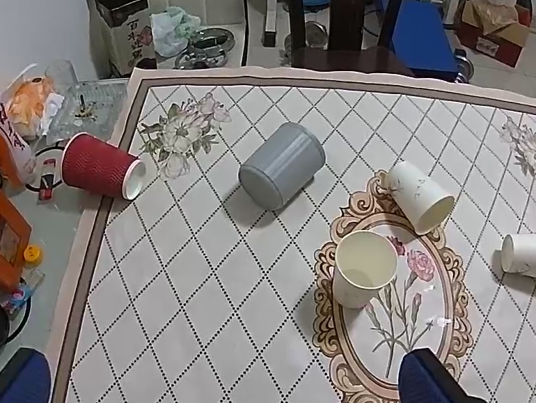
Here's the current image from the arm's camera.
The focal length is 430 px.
Suppose the red cup at [103, 175] leans over sideways onto the grey cup at [280, 175]. Which side of the red cup at [103, 175] should be propped, right or left, camera's view?
[A] left
[B] right
[B]

Suppose a coordinate system puts the grey cup at [280, 175] at a lower x than the cream cup at [363, 268]. Toward which image side, right or left, does x increase?
[A] left
[B] right
[B]

If a spotlight sweeping sideways lit the red cup at [103, 175] first and then the cream cup at [363, 268], which way was it moving, left or right?
[A] right
[B] left
[A]

In a NumPy image array indexed as img[row, col] with row 0 at the top, is the row index of the grey cup at [280, 175] larger than that of the cream cup at [363, 268]?
[A] yes
[B] no
[B]

